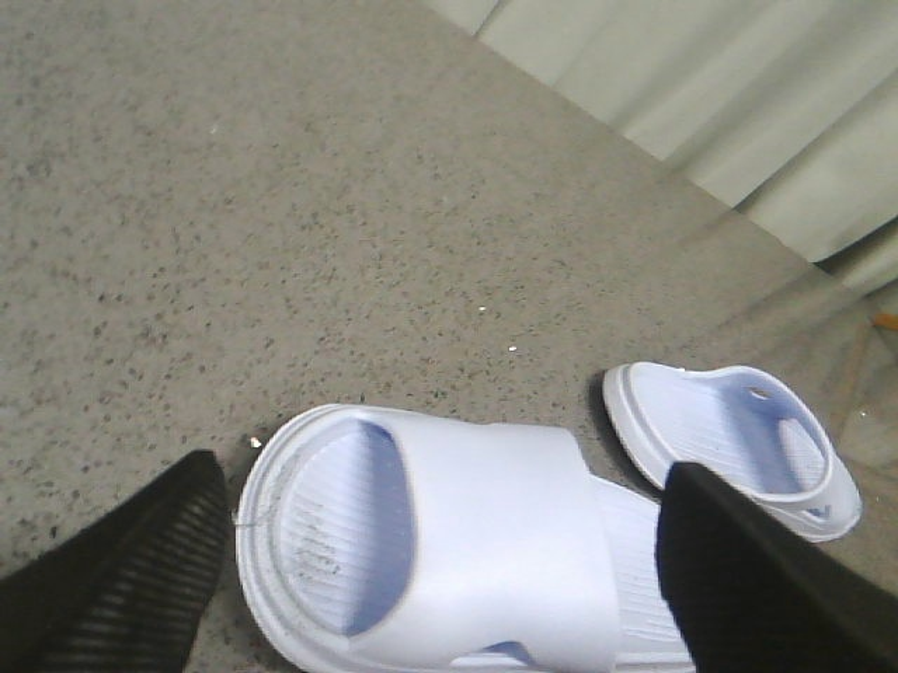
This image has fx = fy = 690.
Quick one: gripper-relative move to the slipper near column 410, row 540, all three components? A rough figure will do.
left 1 cm, down 7 cm, forward 8 cm
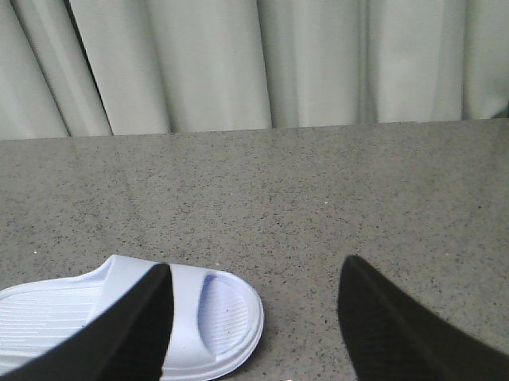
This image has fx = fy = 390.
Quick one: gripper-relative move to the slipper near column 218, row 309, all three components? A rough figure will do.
left 3 cm, down 14 cm, forward 17 cm
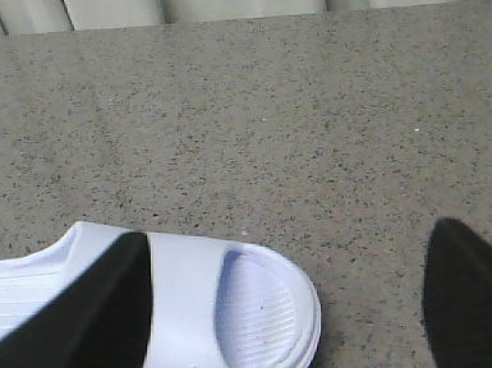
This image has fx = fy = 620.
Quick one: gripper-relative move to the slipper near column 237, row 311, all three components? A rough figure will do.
left 3 cm, down 14 cm, forward 16 cm
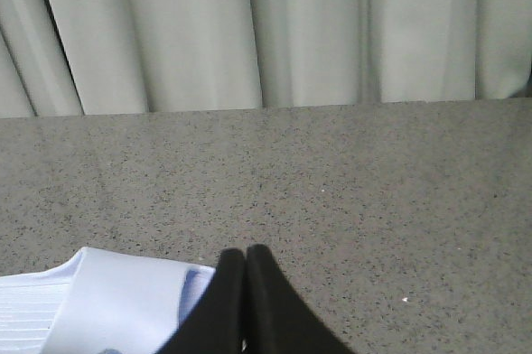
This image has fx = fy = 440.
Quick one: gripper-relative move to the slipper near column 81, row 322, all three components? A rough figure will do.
left 10 cm, down 12 cm, forward 13 cm
